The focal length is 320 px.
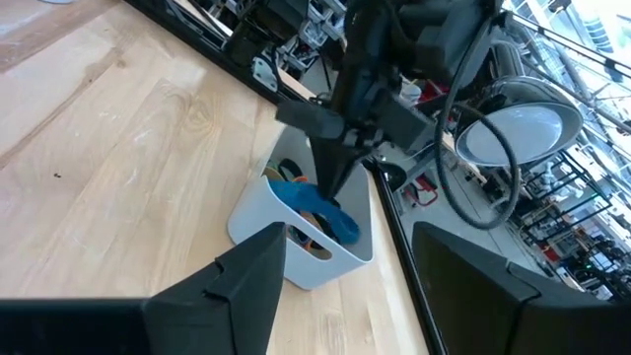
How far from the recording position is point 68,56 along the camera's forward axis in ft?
1.048

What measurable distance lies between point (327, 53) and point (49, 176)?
2108mm

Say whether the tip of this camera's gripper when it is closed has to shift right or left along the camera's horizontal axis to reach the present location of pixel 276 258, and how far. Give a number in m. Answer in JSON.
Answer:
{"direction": "left", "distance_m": 0.022}

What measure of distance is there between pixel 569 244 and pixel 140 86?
5.635 m

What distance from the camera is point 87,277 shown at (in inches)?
8.31

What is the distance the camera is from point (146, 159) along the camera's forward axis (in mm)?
307

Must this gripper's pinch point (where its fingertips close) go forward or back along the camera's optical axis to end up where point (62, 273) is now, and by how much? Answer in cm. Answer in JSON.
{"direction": "forward", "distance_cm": 9.4}

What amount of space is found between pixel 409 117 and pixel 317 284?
0.626ft

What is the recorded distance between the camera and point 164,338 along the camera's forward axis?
0.038 metres

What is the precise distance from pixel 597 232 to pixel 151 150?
18.400 feet

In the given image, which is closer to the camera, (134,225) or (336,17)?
(134,225)

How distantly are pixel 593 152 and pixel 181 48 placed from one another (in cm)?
569.9

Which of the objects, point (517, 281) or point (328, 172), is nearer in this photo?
point (517, 281)

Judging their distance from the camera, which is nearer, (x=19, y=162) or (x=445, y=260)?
(x=445, y=260)

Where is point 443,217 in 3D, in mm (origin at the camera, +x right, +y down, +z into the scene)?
(1523, 455, 3838)

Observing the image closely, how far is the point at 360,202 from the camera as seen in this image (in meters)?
0.412

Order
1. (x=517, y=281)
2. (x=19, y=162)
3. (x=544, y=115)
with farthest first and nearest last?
1. (x=544, y=115)
2. (x=19, y=162)
3. (x=517, y=281)

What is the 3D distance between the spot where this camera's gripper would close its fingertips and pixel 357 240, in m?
0.258

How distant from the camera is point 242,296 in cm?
6.5

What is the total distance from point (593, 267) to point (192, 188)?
5540mm

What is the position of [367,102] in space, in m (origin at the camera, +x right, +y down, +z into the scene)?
(0.048, -0.075, 0.307)

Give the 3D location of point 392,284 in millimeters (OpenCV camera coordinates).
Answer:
(114, 158, 478)

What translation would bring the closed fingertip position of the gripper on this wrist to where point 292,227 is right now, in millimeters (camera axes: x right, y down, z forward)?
(-34, 26, 187)

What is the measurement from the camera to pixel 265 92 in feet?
1.859

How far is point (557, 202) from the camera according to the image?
466.0cm

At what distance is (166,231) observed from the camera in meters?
0.274

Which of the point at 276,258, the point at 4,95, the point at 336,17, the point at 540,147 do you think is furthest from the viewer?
the point at 336,17
